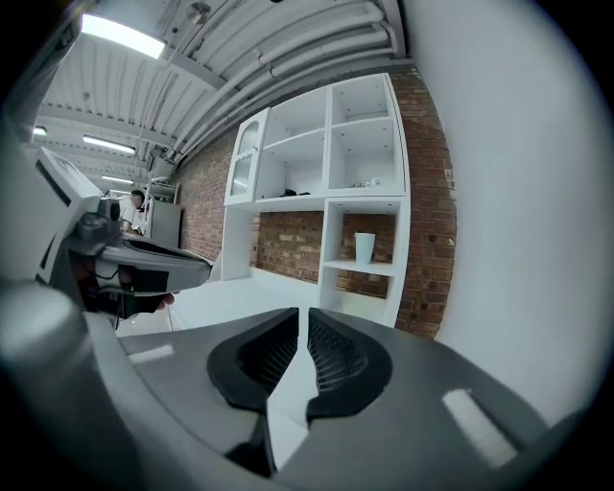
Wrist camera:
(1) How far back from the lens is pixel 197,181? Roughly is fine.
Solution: 1977 millimeters
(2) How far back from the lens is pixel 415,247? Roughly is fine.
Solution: 652 millimeters
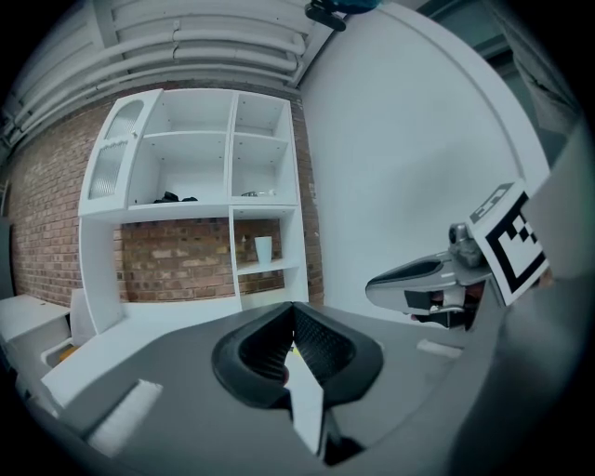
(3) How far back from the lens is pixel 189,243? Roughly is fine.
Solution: 678 millimeters
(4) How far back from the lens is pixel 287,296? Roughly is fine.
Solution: 769 millimeters
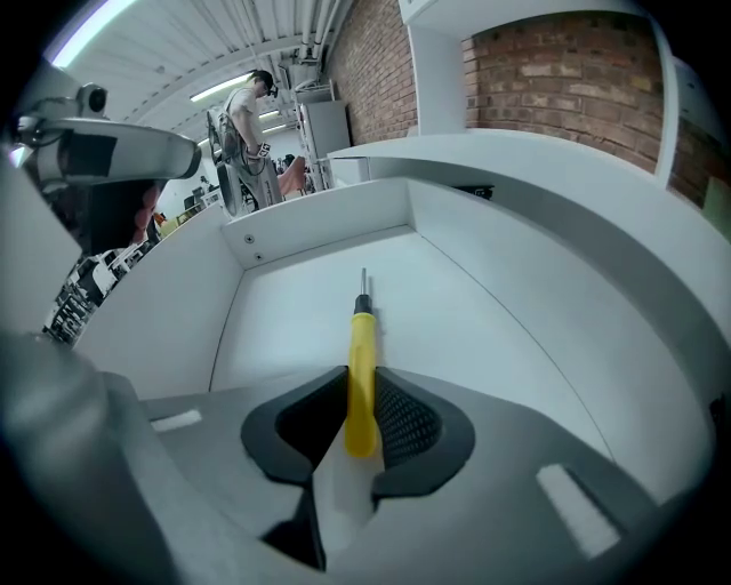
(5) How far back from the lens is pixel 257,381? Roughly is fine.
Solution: 126 millimeters
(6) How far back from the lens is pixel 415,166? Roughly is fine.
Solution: 238 millimeters
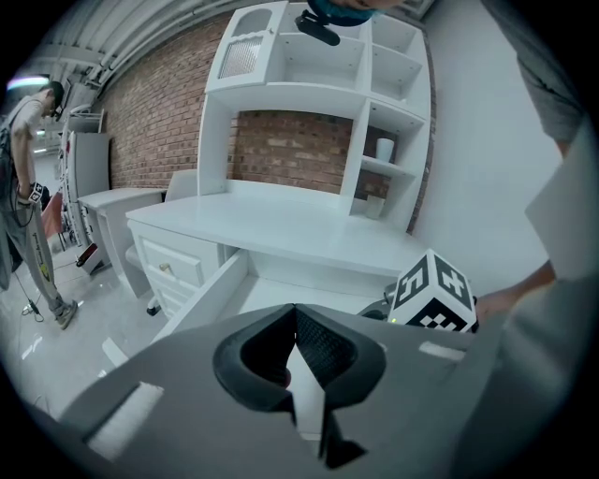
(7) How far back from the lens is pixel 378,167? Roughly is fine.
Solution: 553 millimeters
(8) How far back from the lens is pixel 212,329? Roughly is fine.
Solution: 62 millimeters
